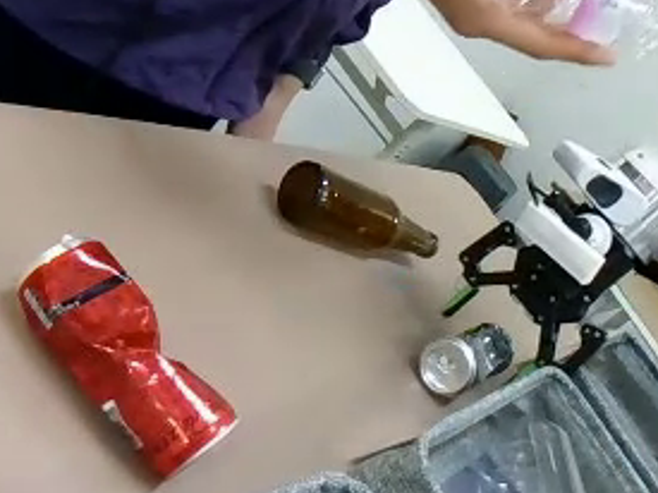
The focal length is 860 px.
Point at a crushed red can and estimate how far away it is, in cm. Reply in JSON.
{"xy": [87, 309], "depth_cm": 40.1}
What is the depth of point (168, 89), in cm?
65.9
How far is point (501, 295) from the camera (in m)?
1.014
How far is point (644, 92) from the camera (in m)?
3.782
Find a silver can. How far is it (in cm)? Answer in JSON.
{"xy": [460, 360], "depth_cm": 72.1}
